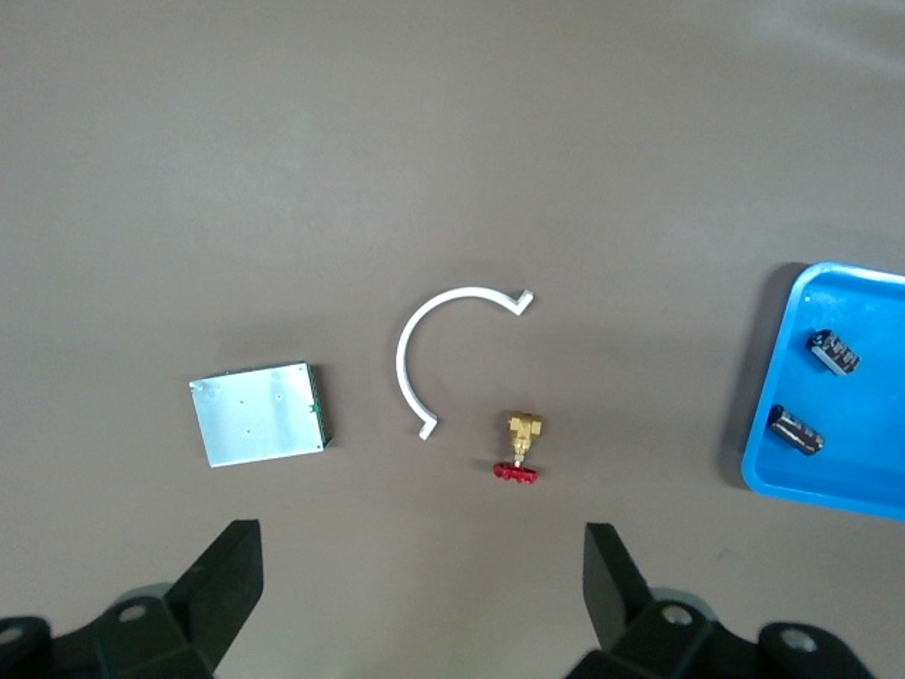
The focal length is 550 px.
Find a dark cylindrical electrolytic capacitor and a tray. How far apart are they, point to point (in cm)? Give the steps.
Dark cylindrical electrolytic capacitor: at (784, 423), depth ≈ 59.8 cm
Tray: at (856, 474), depth ≈ 63.1 cm
Offset across the image ≈ 12.3 cm
Depth offset = 63.1 - 59.8 = 3.3 cm
Total distance = √(offset across the image² + depth offset²) = √(12.3² + 3.3²) = 12.7 cm
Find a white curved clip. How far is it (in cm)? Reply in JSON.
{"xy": [460, 293], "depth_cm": 59.7}
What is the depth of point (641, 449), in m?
0.633
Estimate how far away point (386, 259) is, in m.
0.600
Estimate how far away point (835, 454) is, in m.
0.627
